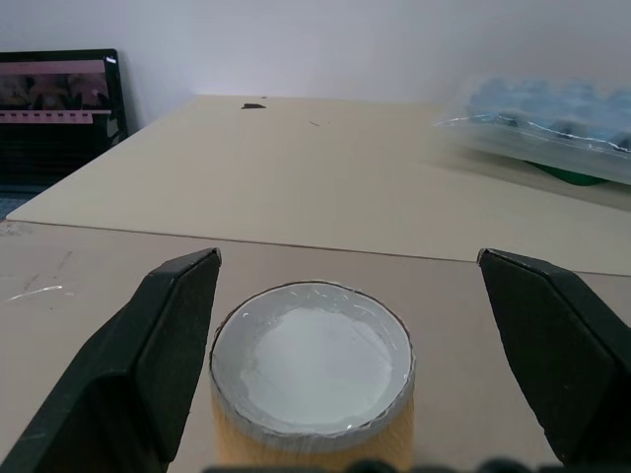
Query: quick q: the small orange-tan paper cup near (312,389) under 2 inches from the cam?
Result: No.
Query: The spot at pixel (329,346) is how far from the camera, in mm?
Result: Approximately 98 millimeters.
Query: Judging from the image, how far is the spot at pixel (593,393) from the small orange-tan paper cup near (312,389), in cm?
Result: Looks like 5.3 centimeters.
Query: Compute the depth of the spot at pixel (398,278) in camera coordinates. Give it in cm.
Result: Around 25.4 centimeters.
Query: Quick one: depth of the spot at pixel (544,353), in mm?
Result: About 75 millimeters.
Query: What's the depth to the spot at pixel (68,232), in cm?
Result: It's 30.6 centimeters away.
